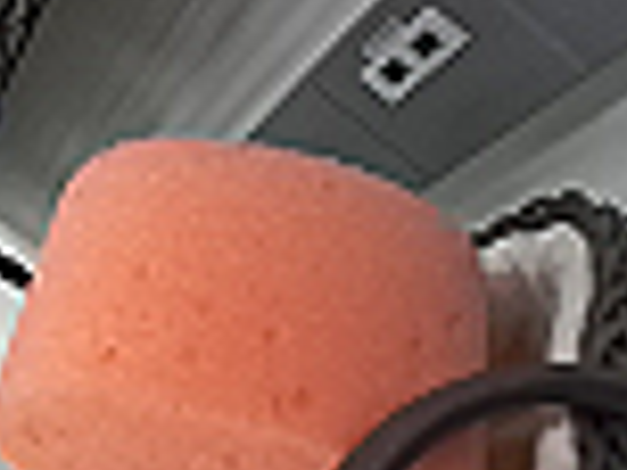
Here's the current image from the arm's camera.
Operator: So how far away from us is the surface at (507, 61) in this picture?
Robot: 46.7 centimetres
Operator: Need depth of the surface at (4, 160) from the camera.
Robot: 75.5 centimetres
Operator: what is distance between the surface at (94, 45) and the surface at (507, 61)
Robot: 35.0 centimetres
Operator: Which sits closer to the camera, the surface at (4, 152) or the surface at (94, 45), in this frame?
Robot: the surface at (94, 45)
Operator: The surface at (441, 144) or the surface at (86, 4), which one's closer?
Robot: the surface at (441, 144)
